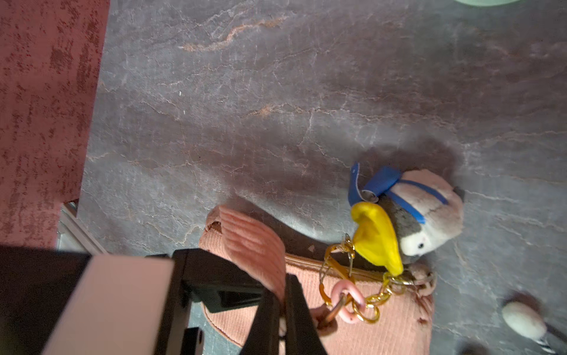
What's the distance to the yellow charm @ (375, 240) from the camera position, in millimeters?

150 millimeters

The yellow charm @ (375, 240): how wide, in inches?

1.2 inches

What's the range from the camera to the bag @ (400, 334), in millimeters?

181 millimeters

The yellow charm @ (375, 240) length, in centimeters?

4.8 centimeters

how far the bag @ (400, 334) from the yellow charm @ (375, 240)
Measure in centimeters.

10.2 centimeters

